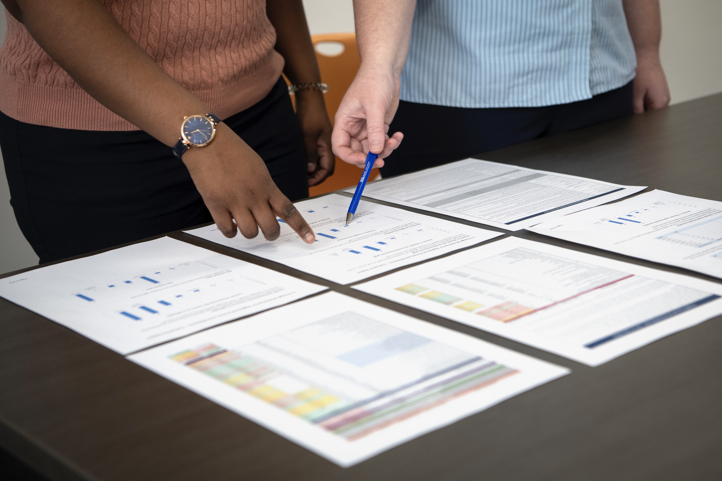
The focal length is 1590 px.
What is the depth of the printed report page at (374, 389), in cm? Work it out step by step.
Endpoints: (129, 356), (567, 370)
Physical span ≈ 37.4 cm
Apparent span = sqrt((567 - 129)^2 + (370 - 356)^2) = 438 px
Distance = focal length * physical span / apparent span = 1590 * 37.4 / 438 = 135.8 cm
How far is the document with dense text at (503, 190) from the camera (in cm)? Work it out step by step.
Endpoints: (363, 194), (643, 187)
Physical span ≈ 31.4 cm
Apparent span = sqrt((643 - 363)^2 + (194 - 187)^2) = 280 px
Distance = focal length * physical span / apparent span = 1590 * 31.4 / 280 = 178.3 cm
